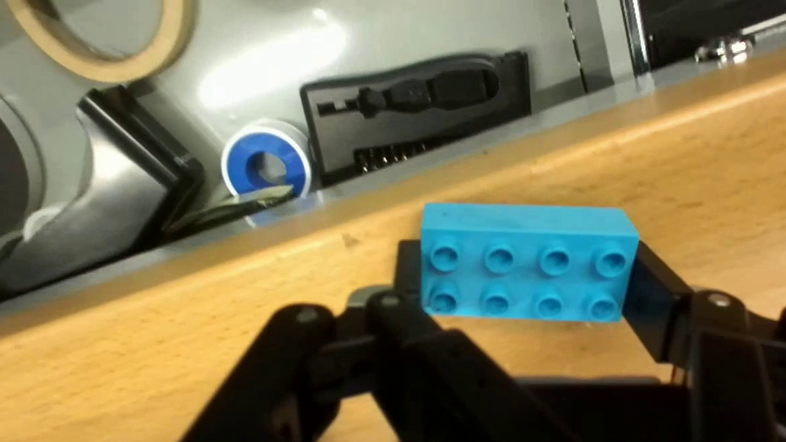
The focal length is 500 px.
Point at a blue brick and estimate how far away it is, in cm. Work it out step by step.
Pixel: (529, 270)
Edges: (420, 258), (632, 266)
Apparent size = sqrt((632 - 420)^2 + (266 - 258)^2) = 212 px
True size ≈ 6.4 cm
Depth = focal length * true size / apparent size = 500 * 6.4 / 212 = 15.1 cm
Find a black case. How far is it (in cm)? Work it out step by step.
Pixel: (418, 124)
Edges: (309, 135), (530, 93)
Apparent size = sqrt((530 - 309)^2 + (135 - 93)^2) = 225 px
True size ≈ 12.7 cm
Depth = focal length * true size / apparent size = 500 * 12.7 / 225 = 28.2 cm
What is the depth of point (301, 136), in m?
0.293
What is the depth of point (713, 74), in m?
0.184
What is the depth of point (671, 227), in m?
0.171
